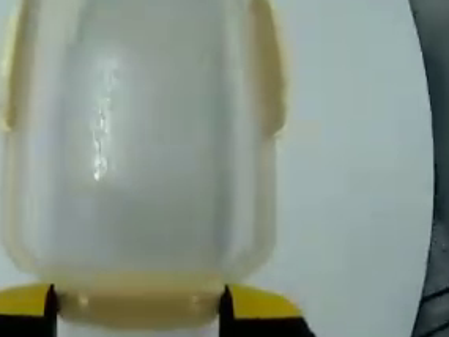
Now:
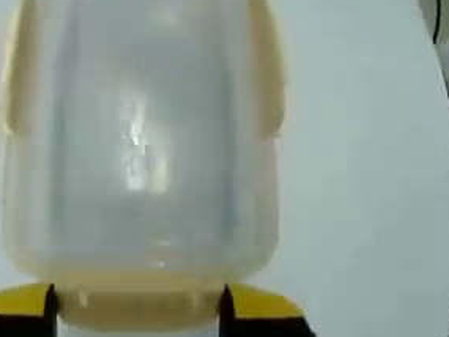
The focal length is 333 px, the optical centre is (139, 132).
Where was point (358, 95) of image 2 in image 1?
out of view
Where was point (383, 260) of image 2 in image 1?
[331, 5]
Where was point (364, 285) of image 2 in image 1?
[316, 15]
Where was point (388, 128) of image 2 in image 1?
out of view
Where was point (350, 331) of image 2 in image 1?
[311, 47]
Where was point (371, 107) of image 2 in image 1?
out of view
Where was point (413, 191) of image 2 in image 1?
out of view
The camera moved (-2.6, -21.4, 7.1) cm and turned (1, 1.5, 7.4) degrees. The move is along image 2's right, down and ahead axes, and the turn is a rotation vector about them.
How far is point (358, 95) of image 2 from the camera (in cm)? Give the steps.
In image 1: out of view, so can't triangulate
Estimated depth ≈ 20.1 cm
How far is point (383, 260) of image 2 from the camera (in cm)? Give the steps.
In image 1: (331, 5)
Lens distortion: too large to triangulate
Estimated depth ≈ 17.2 cm
